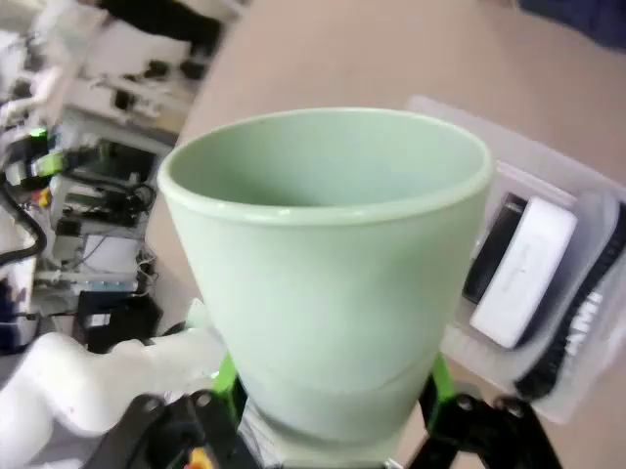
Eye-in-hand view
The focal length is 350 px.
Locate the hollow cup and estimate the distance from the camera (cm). (328, 265), 6.7 cm
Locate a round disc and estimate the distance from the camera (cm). I can't spot any round disc.
